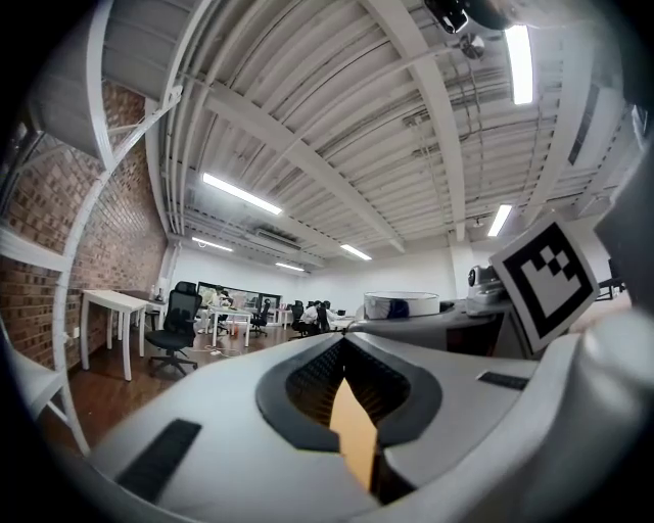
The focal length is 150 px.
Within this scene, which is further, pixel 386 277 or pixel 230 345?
pixel 386 277

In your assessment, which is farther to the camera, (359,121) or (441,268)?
(441,268)

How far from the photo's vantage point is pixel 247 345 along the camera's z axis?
2.640m

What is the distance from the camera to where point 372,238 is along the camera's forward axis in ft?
13.224

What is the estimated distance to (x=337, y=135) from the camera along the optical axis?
1.509m

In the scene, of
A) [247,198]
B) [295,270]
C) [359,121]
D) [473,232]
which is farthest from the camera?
[295,270]

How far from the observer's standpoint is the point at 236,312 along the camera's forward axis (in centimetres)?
260.9

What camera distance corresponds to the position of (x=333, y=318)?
10.972ft

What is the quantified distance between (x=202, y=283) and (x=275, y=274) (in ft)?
7.380

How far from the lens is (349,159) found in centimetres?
183.5

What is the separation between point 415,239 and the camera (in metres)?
4.020

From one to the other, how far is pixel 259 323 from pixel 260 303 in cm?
97.7

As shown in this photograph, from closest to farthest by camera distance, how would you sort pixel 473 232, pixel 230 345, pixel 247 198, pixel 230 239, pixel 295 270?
pixel 247 198 → pixel 230 345 → pixel 473 232 → pixel 230 239 → pixel 295 270

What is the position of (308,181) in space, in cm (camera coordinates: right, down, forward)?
(-41.9, -122.3, 223.2)

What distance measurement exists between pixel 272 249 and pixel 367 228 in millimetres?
2897

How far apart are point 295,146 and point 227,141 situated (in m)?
0.988

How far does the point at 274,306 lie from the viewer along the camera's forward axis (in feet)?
15.234

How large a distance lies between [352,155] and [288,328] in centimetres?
494.8

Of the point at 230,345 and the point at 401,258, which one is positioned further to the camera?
the point at 401,258

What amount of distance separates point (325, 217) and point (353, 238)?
1.198 meters

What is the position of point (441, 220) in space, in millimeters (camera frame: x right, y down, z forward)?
(2369, -875, 2965)

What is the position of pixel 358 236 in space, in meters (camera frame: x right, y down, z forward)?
(0.607, -0.605, 3.974)

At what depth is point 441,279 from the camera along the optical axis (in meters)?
3.437
